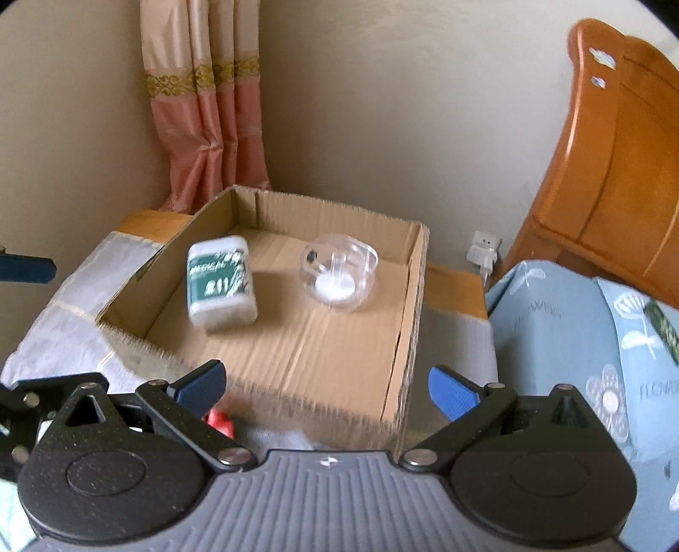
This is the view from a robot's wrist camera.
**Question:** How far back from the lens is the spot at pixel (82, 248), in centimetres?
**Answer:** 51 centimetres.

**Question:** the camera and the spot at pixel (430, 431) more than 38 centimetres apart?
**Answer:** No.

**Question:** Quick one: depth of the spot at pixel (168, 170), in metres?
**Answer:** 0.70 metres.

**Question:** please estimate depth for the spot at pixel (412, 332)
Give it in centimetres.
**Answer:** 24 centimetres.

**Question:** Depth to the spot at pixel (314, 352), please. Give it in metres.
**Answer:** 0.29 metres.

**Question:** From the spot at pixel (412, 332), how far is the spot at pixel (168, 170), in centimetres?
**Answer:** 74 centimetres.

